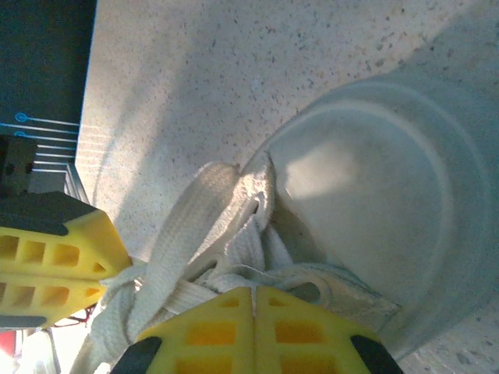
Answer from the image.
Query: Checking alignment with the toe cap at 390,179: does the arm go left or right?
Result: right
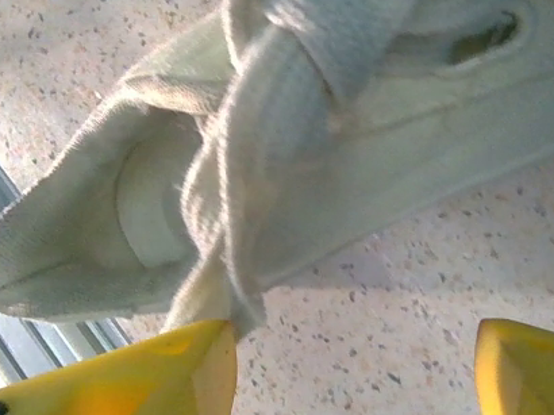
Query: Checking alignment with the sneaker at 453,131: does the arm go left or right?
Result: right
